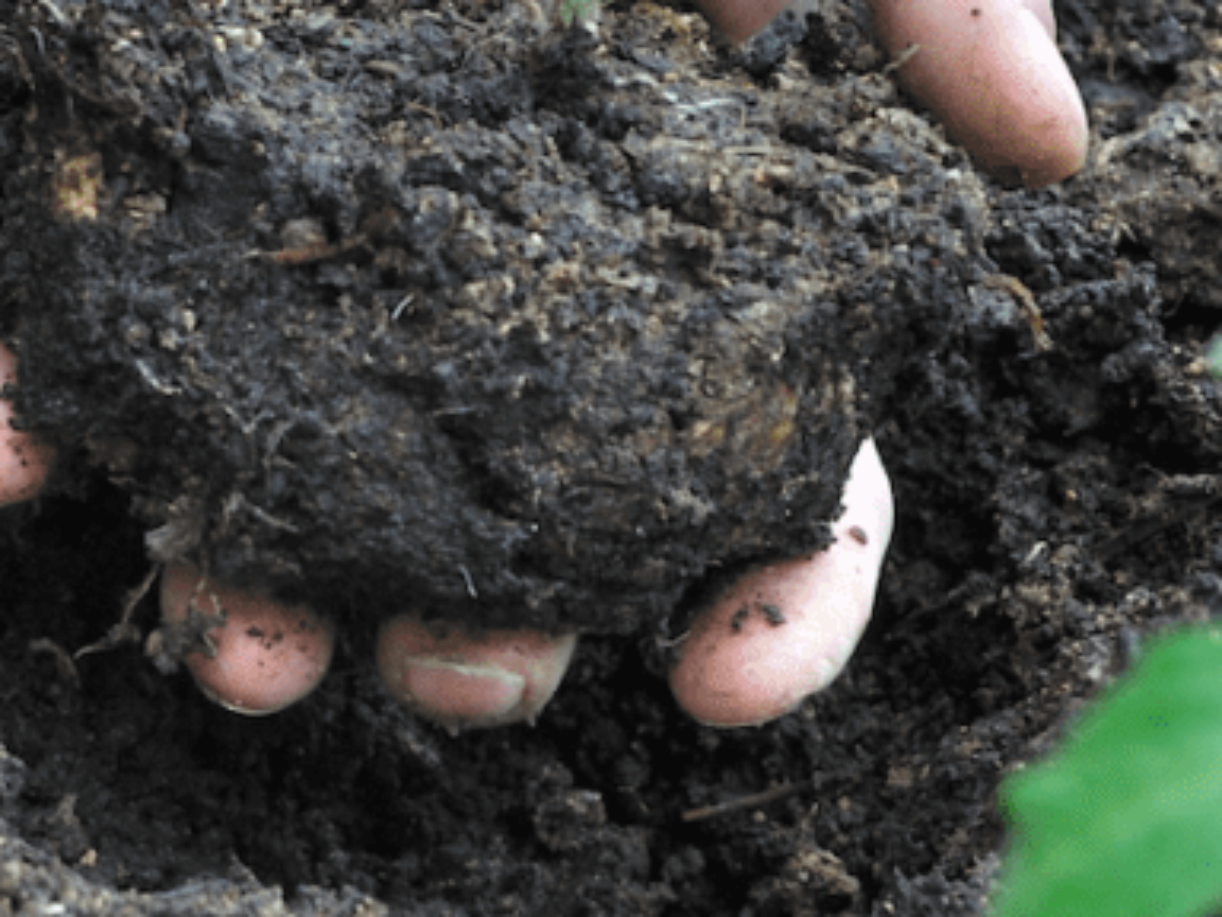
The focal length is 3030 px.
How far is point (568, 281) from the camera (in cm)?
26.9
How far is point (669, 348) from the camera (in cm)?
26.9
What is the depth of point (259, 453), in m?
0.27
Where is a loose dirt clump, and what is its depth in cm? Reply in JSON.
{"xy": [459, 269], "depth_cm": 26.9}
